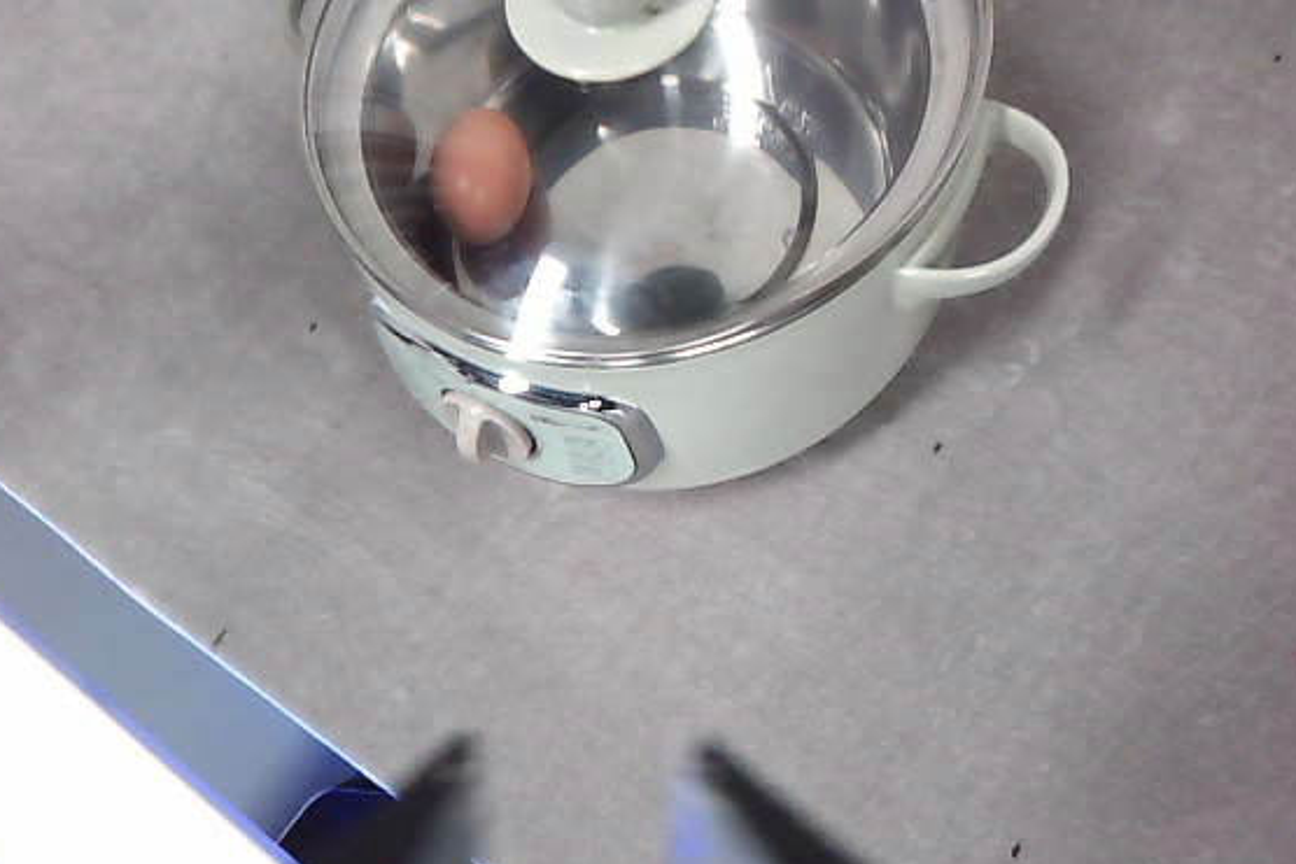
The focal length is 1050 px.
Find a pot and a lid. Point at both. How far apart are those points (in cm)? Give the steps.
Pot: at (721, 268), depth ≈ 45.4 cm
Lid: at (653, 215), depth ≈ 47.2 cm
Offset across the image ≈ 4.0 cm
Depth offset = 47.2 − 45.4 = 1.8 cm
Straight-line distance = √(offset across the image² + depth offset²) = √(4.0² + 1.8²) = 4.4 cm
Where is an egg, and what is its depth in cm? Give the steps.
Pixel: (483, 164)
Edge pixels: (432, 175), (532, 175)
Span in the image = 532 − 432 = 100 px
Real span ≈ 4.5 cm
Depth = focal length × real span ÷ span in the image = 1050 × 4.5 ÷ 100 = 47.2 cm
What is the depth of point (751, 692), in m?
0.44
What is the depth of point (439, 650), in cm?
46.4
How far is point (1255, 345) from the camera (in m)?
0.44
